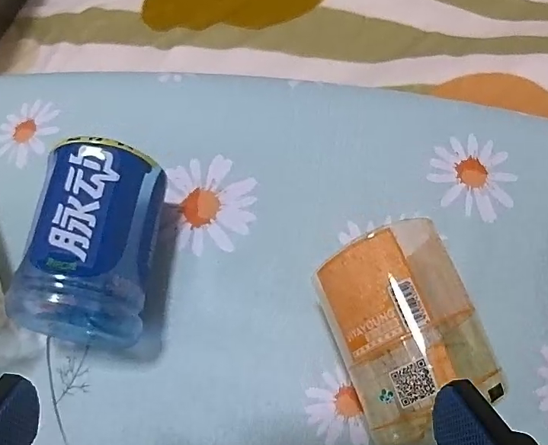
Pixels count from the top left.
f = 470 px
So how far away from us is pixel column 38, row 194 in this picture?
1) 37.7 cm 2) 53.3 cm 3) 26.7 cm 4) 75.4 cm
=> 3)
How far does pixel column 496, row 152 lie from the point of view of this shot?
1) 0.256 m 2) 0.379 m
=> 1)
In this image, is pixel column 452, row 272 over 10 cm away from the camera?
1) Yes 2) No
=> 1)
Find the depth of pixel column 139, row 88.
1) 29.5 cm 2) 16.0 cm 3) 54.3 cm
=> 1)
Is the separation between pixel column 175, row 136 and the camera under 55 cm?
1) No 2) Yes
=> 2)
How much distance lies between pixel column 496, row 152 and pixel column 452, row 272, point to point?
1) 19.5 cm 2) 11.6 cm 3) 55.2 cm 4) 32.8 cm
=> 2)
